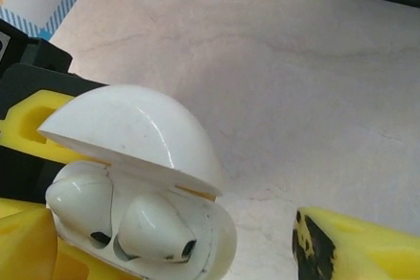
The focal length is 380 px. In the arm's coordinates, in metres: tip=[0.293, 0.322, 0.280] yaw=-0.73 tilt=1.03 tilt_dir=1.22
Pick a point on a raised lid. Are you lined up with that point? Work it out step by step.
Raised lid: at (130, 128)
Going straight down, the gripper lands at: (173, 228)
Offset right in the image ≈ 0.007 m (measured in the arm's xy plane; from this camera angle, the point appears left of the landing spot)
Offset up in the image ≈ 0.017 m
Image right, in the arm's axes = (cos(yaw), sin(yaw)) = (cos(-0.73), sin(-0.73)) = (0.745, -0.667)
Image up, in the arm's axes = (-sin(yaw), cos(yaw)) = (0.667, 0.745)
Move = offset right · image right + offset up · image up = 0.007 · (0.745, -0.667) + 0.017 · (0.667, 0.745) = (0.017, 0.008) m
Target = tip + move = (0.293, 0.322) + (0.017, 0.008) = (0.310, 0.330) m
Distance to move = √(0.017² + 0.008²) = 0.019 m
Lined up (within 0.02 m)? 0.019 < 0.02, so yes
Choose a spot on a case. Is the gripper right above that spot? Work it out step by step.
Case: at (211, 248)
Going straight down, the gripper lands at: (173, 228)
Offset right in the image ≈ 0.015 m
Offset up in the image ≈ -0.006 m
Image right, in the arm's axes = (cos(yaw), sin(yaw)) = (cos(-0.73), sin(-0.73)) = (0.745, -0.667)
Image up, in the arm's axes = (-sin(yaw), cos(yaw)) = (0.667, 0.745)
Move = offset right · image right + offset up · image up = 0.015 · (0.745, -0.667) + (-0.006) · (0.667, 0.745) = (0.007, -0.014) m
Target = tip + move = (0.293, 0.322) + (0.007, -0.014) = (0.300, 0.308) m
Distance to move = √(0.007² + (-0.014)²) = 0.016 m
Lined up (within 0.02 m)? 0.016 < 0.02, so yes
